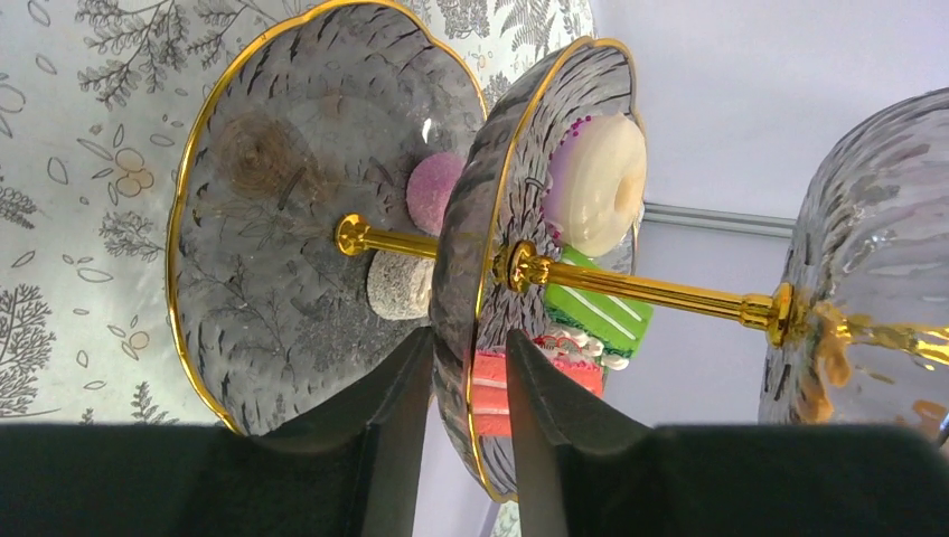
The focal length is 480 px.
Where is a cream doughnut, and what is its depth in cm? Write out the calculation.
Location: (598, 159)
Opposite edges: (588, 256), (601, 116)
Apparent size = sqrt((601 - 588)^2 + (256 - 116)^2) = 141 px
Physical size ≈ 6.3 cm
Distance from the camera = focal length * physical size / apparent size = 480 * 6.3 / 141 = 21.4 cm
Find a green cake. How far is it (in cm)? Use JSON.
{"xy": [611, 318], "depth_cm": 23.9}
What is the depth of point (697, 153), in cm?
75.0
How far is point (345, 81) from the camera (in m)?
0.256
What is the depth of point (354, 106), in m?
0.266
